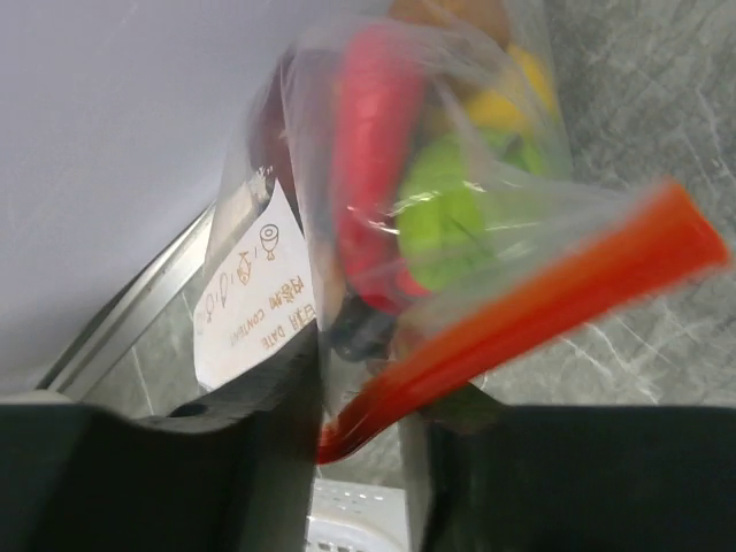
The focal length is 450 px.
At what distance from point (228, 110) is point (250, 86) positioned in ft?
0.069

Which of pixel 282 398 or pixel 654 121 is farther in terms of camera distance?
pixel 654 121

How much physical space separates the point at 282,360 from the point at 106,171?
226 mm

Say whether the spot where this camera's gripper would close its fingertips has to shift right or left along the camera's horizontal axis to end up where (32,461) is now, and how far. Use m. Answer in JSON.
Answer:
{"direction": "left", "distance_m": 0.019}

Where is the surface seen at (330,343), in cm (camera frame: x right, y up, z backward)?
(-1.4, -2.0, -13.3)

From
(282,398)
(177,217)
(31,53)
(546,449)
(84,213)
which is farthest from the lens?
(177,217)

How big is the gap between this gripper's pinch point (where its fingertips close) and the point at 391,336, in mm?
24

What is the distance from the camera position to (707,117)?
0.743ft

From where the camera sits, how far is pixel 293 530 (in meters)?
0.091

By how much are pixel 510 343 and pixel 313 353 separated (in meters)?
0.047

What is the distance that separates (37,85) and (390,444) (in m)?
0.276

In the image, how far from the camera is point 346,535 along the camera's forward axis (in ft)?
0.652

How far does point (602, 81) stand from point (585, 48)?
2.0 cm

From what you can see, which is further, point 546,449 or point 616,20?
point 616,20

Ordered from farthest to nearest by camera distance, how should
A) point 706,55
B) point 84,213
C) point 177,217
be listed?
point 177,217, point 84,213, point 706,55

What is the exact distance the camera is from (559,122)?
245mm

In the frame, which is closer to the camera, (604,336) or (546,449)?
(546,449)

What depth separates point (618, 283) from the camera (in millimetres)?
99

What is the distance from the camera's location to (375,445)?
0.310m

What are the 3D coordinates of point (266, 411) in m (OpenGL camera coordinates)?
(-0.018, -0.022, -0.073)

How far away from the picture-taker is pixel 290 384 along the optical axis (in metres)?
0.091

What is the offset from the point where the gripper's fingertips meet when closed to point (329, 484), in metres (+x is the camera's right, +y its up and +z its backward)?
(-0.029, -0.132, -0.172)

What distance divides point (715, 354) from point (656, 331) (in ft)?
0.094

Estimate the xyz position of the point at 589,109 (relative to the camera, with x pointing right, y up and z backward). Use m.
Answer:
(0.117, 0.091, -0.248)

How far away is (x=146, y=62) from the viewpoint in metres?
0.216

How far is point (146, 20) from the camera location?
19.7 centimetres

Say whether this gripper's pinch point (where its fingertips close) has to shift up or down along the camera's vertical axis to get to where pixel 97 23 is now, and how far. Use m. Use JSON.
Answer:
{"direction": "up", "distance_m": 0.123}
